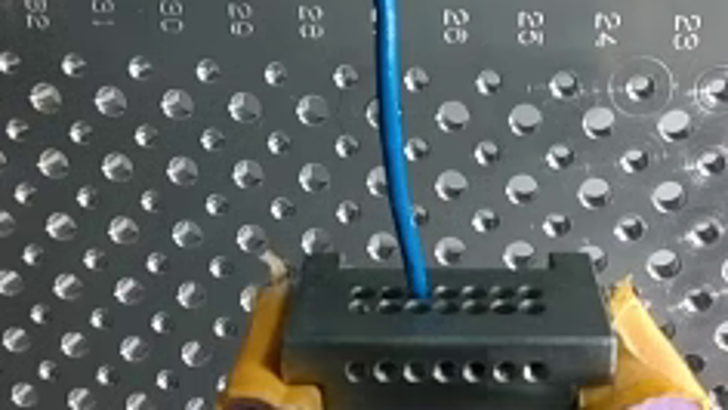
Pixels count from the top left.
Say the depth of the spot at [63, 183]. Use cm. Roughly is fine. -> 29
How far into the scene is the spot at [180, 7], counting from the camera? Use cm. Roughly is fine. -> 26
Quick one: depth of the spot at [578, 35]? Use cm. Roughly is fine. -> 24
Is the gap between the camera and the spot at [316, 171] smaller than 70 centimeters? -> Yes
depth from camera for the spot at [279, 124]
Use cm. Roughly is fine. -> 27
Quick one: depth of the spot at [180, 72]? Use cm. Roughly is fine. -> 27
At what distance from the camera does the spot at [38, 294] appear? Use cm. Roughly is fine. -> 30
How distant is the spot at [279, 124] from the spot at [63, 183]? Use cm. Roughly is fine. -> 7
